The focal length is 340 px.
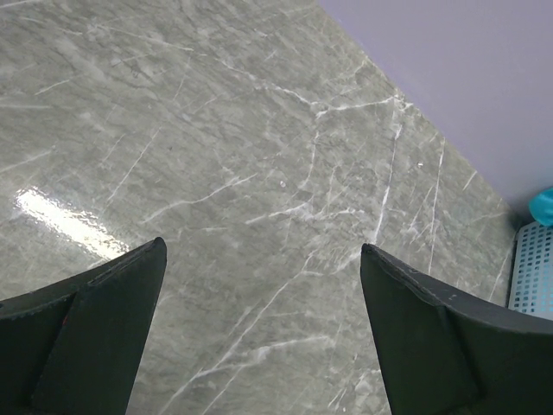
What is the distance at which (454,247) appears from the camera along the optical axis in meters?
0.516

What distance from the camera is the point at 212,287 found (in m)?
0.322

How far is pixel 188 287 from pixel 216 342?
5.8 centimetres

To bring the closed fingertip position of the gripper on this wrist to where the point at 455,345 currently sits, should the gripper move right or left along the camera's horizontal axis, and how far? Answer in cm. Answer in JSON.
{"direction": "right", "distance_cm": 4.4}

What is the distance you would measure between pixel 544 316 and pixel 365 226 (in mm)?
305

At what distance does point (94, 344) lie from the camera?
9.2 centimetres

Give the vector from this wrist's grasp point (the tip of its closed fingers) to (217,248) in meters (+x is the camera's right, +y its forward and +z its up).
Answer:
(-0.051, 0.183, -0.020)

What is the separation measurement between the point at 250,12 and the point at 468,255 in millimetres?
476

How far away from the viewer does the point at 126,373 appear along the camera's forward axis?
0.113 metres

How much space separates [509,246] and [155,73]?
0.628m

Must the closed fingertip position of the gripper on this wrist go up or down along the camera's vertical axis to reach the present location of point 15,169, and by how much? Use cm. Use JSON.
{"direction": "up", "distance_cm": 5.0}

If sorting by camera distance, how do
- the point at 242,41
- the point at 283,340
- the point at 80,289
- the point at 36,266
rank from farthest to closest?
the point at 242,41 → the point at 283,340 → the point at 36,266 → the point at 80,289

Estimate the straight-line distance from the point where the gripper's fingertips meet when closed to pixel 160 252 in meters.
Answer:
0.044

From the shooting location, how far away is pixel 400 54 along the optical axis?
1.613 ft

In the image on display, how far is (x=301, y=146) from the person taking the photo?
0.410 meters

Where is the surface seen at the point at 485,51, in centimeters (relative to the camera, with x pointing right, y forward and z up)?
(27.6, 44.0, 20.8)

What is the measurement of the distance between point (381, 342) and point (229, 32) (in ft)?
1.260

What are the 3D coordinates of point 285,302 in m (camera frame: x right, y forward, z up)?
(0.011, 0.357, -0.097)

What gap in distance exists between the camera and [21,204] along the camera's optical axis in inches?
10.29

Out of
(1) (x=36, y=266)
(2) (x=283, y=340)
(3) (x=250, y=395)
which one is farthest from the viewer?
(2) (x=283, y=340)

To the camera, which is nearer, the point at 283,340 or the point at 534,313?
the point at 283,340

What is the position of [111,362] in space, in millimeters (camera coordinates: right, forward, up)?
(-50, 102, -46)

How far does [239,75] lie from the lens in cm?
38.8

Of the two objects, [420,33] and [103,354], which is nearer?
[103,354]

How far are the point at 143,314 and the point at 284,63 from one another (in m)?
0.378

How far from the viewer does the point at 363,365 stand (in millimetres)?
388

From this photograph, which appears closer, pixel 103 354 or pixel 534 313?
pixel 103 354
